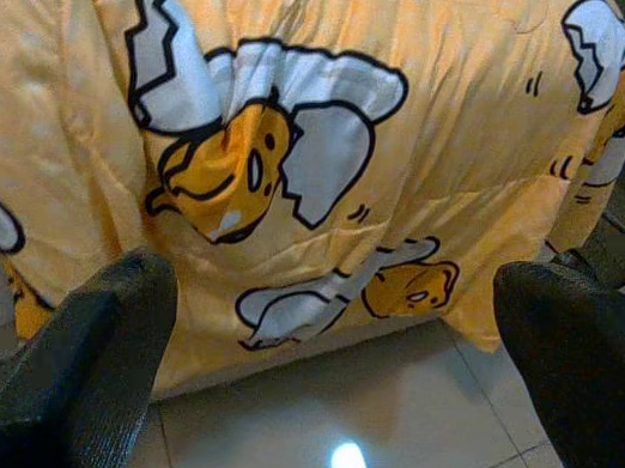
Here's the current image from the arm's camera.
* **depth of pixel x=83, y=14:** 27.3cm.
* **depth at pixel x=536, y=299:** 8.7cm.
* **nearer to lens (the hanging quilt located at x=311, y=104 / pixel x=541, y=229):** The hanging quilt located at x=311, y=104.
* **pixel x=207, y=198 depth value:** 32.1cm.
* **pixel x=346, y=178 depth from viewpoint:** 41.3cm.
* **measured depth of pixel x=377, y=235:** 46.3cm.
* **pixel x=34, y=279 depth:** 32.2cm.
